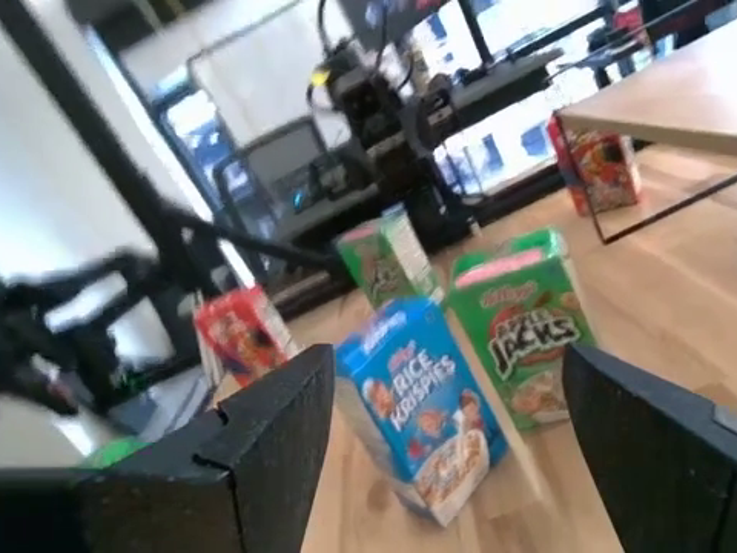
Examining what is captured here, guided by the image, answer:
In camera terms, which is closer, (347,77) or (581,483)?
(581,483)

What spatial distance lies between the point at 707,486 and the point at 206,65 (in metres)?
3.563

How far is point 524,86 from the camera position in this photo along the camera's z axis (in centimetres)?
105.0

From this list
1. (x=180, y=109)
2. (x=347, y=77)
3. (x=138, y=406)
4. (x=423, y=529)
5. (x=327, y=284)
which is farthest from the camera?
(x=180, y=109)

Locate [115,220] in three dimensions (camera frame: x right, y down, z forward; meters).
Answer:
(-1.313, -0.293, 2.692)

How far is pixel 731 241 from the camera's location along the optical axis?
15.73 inches

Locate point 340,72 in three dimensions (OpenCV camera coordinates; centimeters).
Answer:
(-3.2, -24.1, 59.3)

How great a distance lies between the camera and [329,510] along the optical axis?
0.370 meters

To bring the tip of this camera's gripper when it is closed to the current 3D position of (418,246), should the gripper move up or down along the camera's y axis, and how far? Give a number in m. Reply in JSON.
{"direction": "up", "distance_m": 0.051}

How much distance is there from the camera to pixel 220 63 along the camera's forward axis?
124.91 inches

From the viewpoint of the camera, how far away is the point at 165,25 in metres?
3.147

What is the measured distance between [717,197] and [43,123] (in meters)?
2.894

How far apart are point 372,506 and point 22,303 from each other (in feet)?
2.265

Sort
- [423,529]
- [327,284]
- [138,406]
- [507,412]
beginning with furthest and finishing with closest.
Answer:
[138,406] → [327,284] → [507,412] → [423,529]

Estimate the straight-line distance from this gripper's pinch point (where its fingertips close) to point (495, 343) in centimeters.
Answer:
21.2

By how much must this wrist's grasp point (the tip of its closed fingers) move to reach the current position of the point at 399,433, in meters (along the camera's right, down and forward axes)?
(-0.001, 0.071, 0.174)

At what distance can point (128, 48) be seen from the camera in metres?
3.219

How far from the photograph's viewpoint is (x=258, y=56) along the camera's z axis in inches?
123.05

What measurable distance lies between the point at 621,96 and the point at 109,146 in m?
0.652

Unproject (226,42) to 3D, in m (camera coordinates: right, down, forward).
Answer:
(-0.868, -1.443, 3.124)

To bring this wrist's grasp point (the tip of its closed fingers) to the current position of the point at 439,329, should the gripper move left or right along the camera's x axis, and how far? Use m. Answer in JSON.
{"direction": "right", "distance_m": 0.025}

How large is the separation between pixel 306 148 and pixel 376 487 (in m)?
1.602

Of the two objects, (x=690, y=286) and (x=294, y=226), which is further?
(x=294, y=226)

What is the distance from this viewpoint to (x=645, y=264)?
1.436ft

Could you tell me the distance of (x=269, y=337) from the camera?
56.8 cm

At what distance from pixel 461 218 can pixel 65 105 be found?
56.7cm

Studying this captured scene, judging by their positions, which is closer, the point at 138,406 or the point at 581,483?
the point at 581,483
